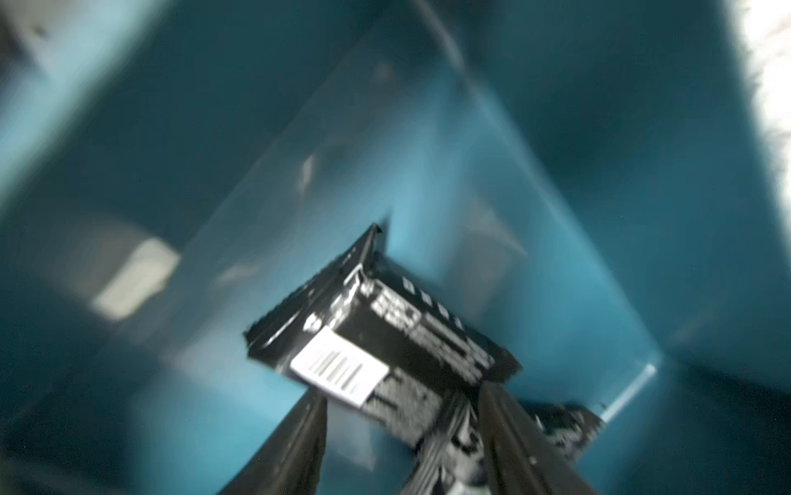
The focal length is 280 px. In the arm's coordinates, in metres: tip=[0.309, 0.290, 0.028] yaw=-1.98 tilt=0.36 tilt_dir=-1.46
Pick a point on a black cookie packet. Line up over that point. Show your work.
Black cookie packet: pixel (385, 334)
Spot straight below the gripper: (396, 396)
Error right in the picture ≈ -0.004 m
Error up in the picture ≈ 0.023 m
Picture right, in the arm's axes = (cos(yaw), sin(yaw)) = (cos(-1.98), sin(-1.98)) = (-0.398, -0.917)
Picture up, in the arm's axes = (-sin(yaw), cos(yaw)) = (0.917, -0.398)
Move = error right * picture right + error up * picture up = -0.004 * (-0.398, -0.917) + 0.023 * (0.917, -0.398) = (0.023, -0.005) m
Goal = tip + move = (0.309, 0.290) + (0.023, -0.005) = (0.332, 0.285) m
Distance to move = sqrt(0.023^2 + (-0.005)^2) = 0.024 m
Lined up already (within 0.02 m)? 0.024 >= 0.02, so no
